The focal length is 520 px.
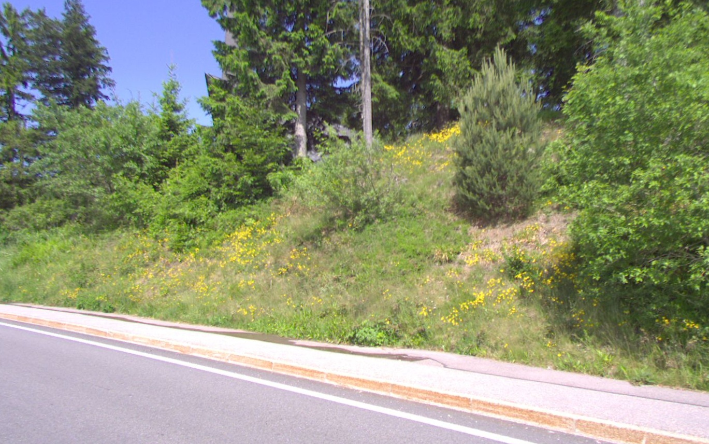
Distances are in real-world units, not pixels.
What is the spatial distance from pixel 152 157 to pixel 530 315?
18.7 metres

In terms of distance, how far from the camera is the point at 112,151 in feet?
68.5

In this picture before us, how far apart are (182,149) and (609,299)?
20.0 m

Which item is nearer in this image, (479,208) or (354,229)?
(479,208)

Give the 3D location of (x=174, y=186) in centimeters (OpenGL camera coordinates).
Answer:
(-653, 121, -1883)

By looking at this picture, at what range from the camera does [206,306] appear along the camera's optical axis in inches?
501

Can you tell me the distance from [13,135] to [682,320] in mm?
47085

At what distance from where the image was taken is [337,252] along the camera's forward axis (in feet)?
42.7

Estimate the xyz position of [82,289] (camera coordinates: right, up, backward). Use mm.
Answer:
(-9326, -2267, -17678)

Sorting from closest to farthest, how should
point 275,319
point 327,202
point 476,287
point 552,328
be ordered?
point 552,328, point 476,287, point 275,319, point 327,202

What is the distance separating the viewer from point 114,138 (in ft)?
71.1

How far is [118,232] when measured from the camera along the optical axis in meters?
20.9

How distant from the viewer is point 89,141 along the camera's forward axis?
833 inches

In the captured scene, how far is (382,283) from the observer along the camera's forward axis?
1094 cm

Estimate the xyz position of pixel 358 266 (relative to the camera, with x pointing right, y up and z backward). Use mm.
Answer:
(88, -1014, -12054)

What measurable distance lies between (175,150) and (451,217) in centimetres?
1474

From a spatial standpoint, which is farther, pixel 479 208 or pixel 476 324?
pixel 479 208

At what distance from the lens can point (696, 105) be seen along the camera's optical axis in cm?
621

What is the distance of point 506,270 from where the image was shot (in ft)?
32.9

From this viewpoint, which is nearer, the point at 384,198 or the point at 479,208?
the point at 479,208

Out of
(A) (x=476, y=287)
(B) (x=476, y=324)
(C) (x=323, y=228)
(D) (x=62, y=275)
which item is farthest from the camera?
(D) (x=62, y=275)

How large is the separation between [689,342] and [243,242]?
1196cm

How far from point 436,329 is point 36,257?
67.1ft
